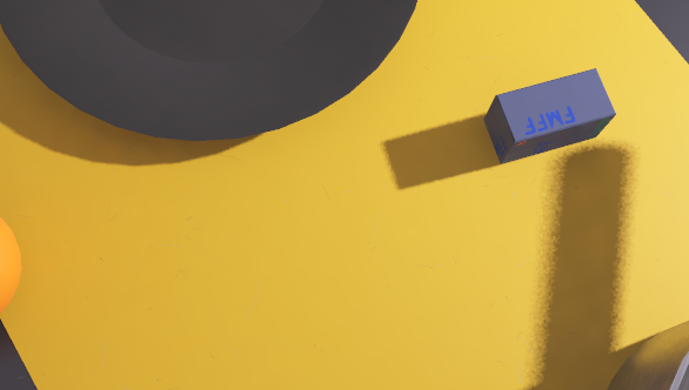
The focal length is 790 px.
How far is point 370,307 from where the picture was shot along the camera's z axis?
438 millimetres

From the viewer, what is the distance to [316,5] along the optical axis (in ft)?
1.603

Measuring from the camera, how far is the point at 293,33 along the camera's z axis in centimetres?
48.2

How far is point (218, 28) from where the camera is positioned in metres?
0.482

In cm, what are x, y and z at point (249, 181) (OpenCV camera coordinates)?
(-5.4, -0.8, 45.8)

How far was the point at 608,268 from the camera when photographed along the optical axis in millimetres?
448

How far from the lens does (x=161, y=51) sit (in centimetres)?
47.6

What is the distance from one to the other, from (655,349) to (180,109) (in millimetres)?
285

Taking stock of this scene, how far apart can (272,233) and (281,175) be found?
0.035 m

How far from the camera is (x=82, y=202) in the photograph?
0.451m

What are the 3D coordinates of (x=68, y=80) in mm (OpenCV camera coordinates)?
(-157, -65, 455)

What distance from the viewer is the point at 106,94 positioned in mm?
454

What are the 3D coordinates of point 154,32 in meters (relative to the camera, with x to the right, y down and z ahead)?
(-0.114, -0.098, 0.480)

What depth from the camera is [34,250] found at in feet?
1.452
